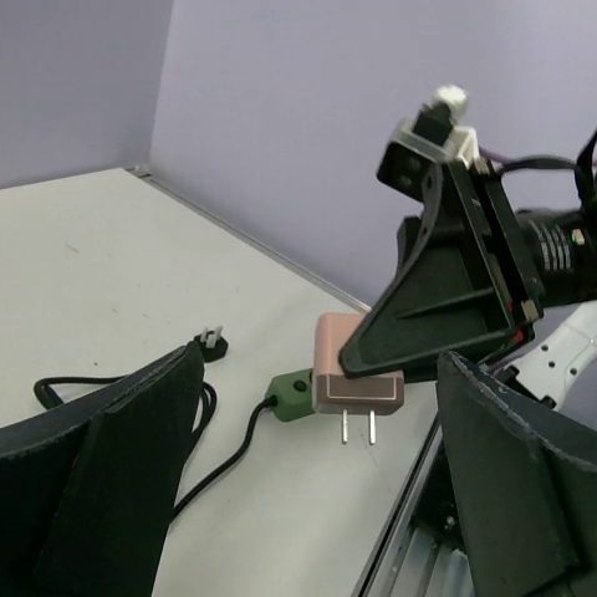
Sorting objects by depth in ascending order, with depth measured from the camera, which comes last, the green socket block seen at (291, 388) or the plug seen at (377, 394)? The green socket block.
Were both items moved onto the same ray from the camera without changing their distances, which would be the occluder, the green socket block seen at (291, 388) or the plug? The plug.
